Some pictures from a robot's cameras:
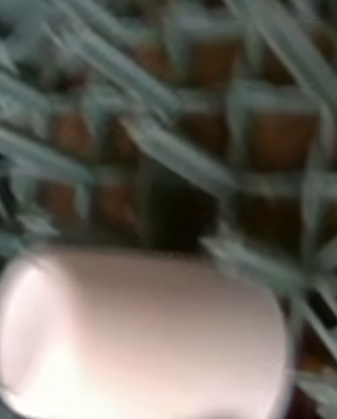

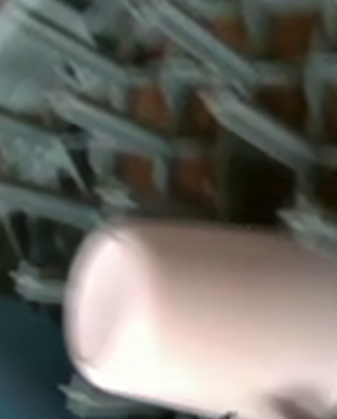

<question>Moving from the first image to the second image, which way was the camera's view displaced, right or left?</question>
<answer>Left.</answer>
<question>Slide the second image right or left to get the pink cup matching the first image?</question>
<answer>Left.</answer>
